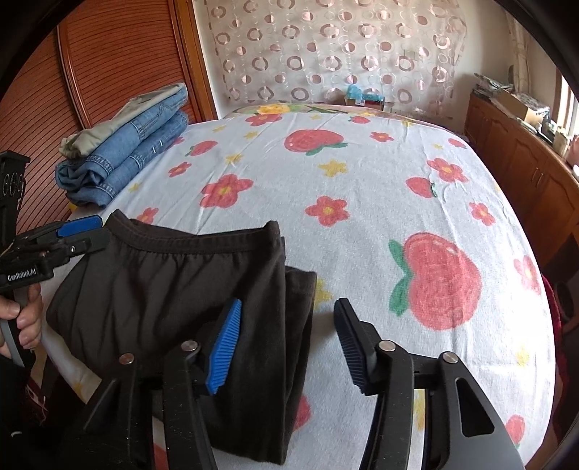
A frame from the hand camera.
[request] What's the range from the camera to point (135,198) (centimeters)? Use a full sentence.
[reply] The range from the camera to point (135,198) is 25.3 centimeters.
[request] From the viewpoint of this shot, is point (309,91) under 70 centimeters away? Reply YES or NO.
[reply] NO.
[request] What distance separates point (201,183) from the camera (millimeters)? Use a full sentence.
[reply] Seen from the camera, point (201,183) lies at a depth of 242 millimeters.
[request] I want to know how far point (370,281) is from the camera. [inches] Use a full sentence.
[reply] In this image, the depth of point (370,281) is roughly 5.6 inches.
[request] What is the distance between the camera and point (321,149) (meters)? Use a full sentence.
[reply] In camera coordinates, point (321,149) has a depth of 0.255 meters.
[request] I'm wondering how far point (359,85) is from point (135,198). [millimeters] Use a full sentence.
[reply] The real-world distance between point (135,198) and point (359,85) is approximately 1879 millimeters.
